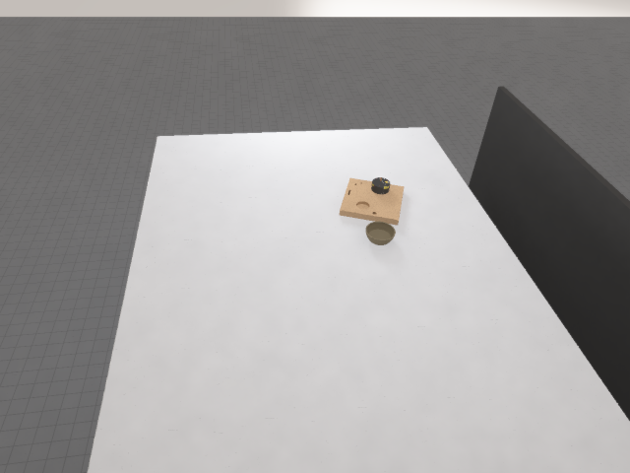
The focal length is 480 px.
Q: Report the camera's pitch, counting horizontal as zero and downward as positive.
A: 40 deg
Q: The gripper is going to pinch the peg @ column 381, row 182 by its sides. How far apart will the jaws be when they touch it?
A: 2 inches
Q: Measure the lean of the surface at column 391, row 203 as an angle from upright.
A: 90 deg
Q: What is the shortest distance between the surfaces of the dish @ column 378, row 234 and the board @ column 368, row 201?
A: 1 inch
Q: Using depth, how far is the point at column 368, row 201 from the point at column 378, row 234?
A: 5 inches
